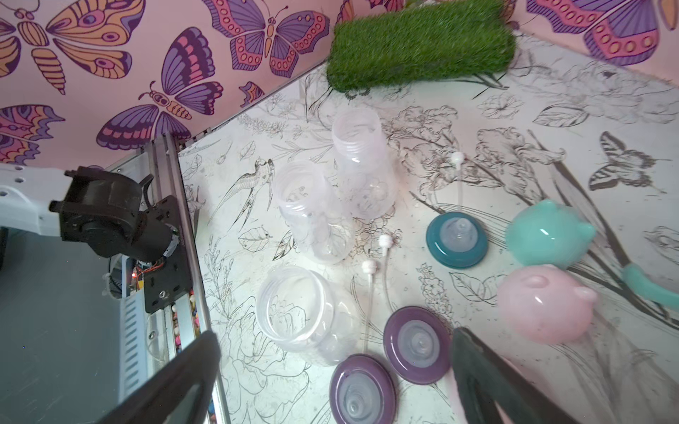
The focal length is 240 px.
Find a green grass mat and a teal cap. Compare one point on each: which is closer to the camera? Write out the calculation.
Green grass mat: at (419, 44), depth: about 45.1 cm
Teal cap: at (547, 231), depth: about 24.4 cm
Depths: 24.4 < 45.1
Answer: teal cap
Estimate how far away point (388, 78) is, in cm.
45.9
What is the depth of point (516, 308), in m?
0.231
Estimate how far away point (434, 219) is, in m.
0.307
